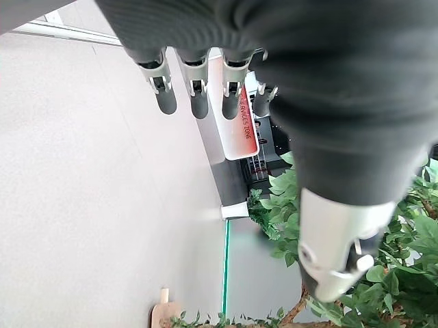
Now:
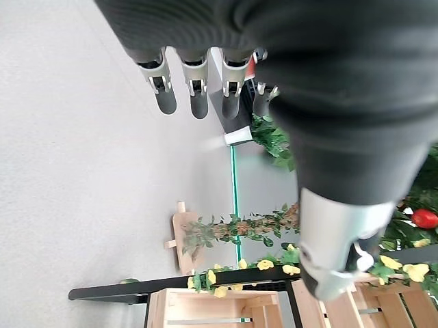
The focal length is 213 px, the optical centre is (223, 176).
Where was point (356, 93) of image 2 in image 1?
on the gripper
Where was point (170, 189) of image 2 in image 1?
[157, 272]
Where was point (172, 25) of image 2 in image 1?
on the gripper
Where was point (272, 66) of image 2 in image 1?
on the gripper
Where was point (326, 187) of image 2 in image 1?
on the gripper
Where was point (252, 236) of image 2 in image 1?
out of view
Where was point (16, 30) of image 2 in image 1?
[50, 113]
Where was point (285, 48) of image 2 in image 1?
on the gripper
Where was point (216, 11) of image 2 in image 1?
on the gripper
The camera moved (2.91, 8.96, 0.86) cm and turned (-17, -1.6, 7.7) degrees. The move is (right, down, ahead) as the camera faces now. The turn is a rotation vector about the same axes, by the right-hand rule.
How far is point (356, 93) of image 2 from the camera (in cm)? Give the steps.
In image 1: it moves with the camera, so can't triangulate
Estimated depth ≈ 4.9 cm
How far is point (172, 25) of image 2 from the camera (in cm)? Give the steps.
In image 1: it moves with the camera, so can't triangulate
Estimated depth ≈ 7.0 cm
